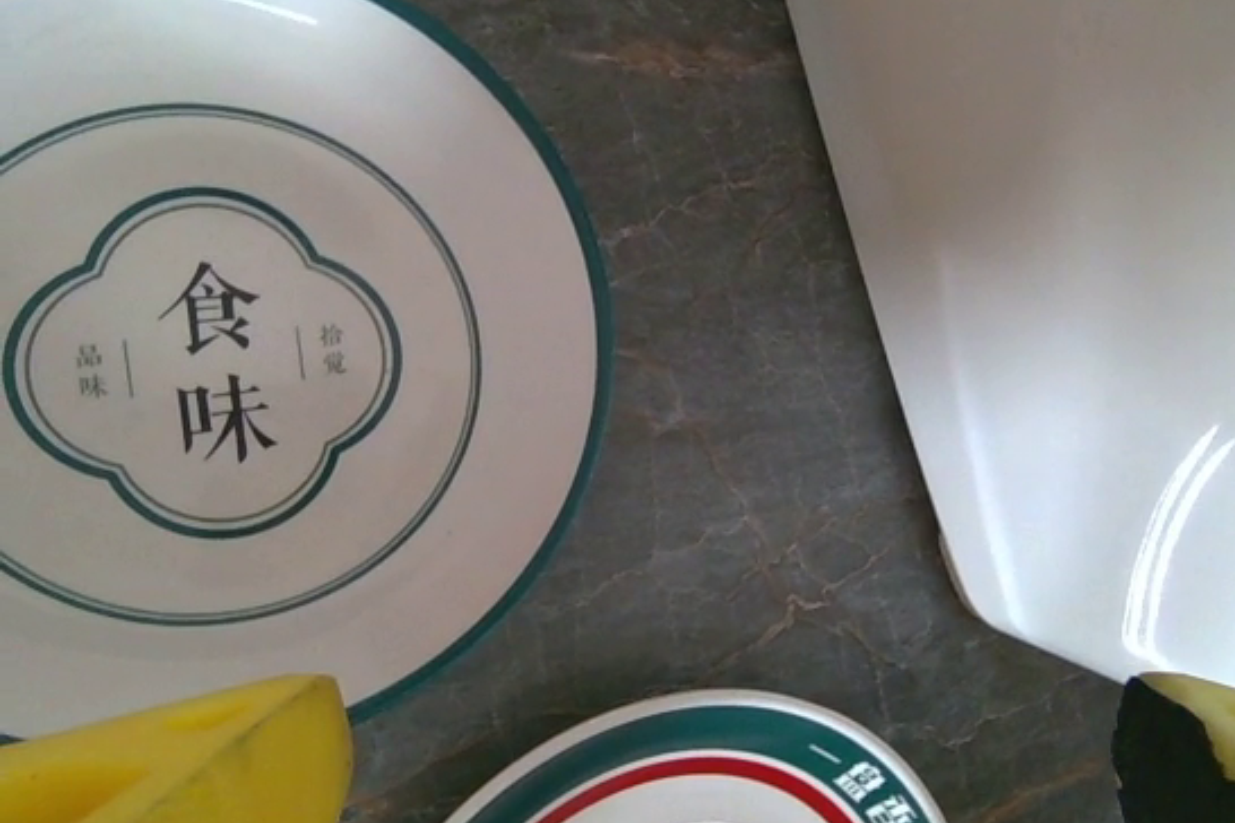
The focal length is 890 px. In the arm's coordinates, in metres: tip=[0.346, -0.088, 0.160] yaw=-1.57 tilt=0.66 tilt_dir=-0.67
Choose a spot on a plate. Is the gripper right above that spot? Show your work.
Plate: at (691, 810)
Where the gripper would land: (491, 564)
Error right in the image ≈ 0.055 m
Error up in the image ≈ -0.071 m
Image right, in the arm's axes = (cos(yaw), sin(yaw)) = (cos(-1.57), sin(-1.57)) = (0.001, -1.000)
Image up, in the arm's axes = (-sin(yaw), cos(yaw)) = (1.000, 0.001)
Move = error right · image right + error up · image up = 0.055 · (0.001, -1.000) + (-0.071) · (1.000, 0.001) = (-0.071, -0.055) m
Target = tip + move = (0.346, -0.088) + (-0.071, -0.055) = (0.275, -0.143) m
Length of the move = √((-0.071)² + (-0.055)²) = 0.090 m
Lined up (within 0.02 m)? 0.090 ≥ 0.02, so no
